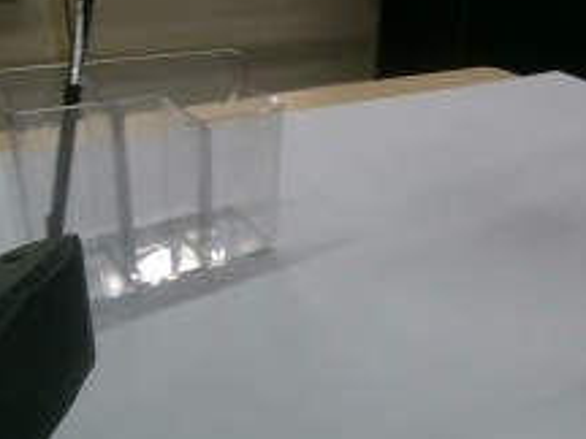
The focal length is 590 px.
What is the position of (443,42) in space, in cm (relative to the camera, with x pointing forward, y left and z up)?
(156.7, -40.6, 47.8)

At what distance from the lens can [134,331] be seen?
275 mm

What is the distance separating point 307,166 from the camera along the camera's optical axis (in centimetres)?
43.8

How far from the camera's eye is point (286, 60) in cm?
184.5

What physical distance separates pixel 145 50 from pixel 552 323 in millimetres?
1469

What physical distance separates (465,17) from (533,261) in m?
1.37

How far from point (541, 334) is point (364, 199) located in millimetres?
152

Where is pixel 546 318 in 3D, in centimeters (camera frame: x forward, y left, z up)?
(29.9, -13.1, -5.1)

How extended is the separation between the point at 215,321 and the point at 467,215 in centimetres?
19.2

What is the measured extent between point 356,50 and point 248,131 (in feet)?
5.89

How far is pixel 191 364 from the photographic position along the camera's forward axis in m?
0.26

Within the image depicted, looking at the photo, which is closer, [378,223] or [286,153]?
[378,223]

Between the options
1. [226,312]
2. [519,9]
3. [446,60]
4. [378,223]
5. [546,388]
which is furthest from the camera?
[446,60]

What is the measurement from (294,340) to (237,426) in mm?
56

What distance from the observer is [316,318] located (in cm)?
28.9

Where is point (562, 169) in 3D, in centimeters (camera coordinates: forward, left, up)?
(46.4, -21.6, 4.0)

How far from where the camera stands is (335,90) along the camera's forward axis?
66.1 centimetres

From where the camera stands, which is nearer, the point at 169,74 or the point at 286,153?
the point at 169,74

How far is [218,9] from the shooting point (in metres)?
1.64

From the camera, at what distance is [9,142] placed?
0.779 ft

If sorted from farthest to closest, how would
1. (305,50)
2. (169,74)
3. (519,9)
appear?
1. (305,50)
2. (519,9)
3. (169,74)

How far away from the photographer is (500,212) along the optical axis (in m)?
0.40

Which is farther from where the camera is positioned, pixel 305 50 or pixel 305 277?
pixel 305 50
